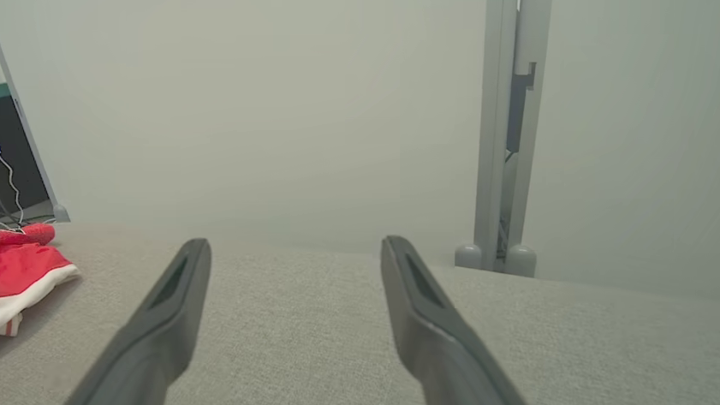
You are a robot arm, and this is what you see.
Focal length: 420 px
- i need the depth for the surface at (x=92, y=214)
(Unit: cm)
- Close to 92.5 centimetres.
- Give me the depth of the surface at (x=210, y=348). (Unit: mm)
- That's 288 millimetres.
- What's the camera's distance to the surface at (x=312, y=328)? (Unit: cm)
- It's about 31.1 centimetres away.
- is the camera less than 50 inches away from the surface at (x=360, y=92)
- yes
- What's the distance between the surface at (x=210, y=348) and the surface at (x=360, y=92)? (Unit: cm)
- That's roughly 45.1 centimetres.
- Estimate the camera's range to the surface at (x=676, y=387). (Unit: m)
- Around 0.272 metres.
